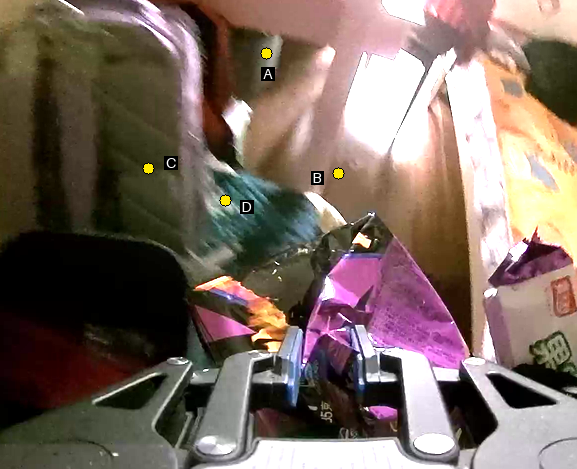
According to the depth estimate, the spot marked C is 42.8 centimetres from the camera.
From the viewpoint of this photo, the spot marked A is 95.3 centimetres away.
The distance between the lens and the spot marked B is 127.9 centimetres.
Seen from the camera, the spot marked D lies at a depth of 69.2 centimetres.
